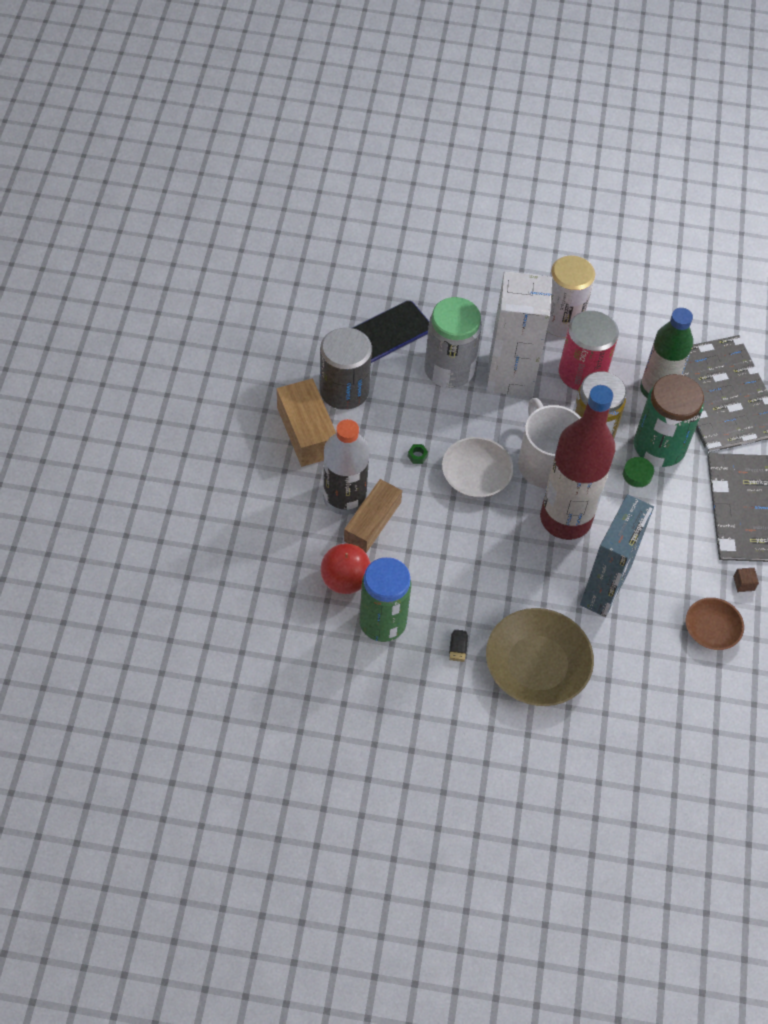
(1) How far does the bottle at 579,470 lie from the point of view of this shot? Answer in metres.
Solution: around 2.00 meters
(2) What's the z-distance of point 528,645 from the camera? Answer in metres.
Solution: around 2.06 meters
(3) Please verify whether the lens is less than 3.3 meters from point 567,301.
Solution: yes
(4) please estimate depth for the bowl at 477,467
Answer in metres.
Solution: around 2.21 meters
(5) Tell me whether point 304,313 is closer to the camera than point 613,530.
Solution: no
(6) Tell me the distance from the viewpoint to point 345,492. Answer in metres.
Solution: around 2.11 meters
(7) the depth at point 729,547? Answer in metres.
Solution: around 2.15 meters
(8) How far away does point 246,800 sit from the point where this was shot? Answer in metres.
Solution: around 1.93 meters
